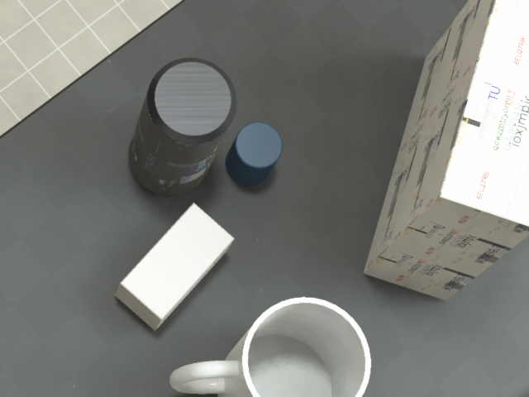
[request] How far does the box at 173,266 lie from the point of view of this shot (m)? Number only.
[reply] 1.25
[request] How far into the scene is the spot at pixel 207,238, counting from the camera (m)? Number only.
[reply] 1.25
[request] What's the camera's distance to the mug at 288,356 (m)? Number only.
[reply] 1.28
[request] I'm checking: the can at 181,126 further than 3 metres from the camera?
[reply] no
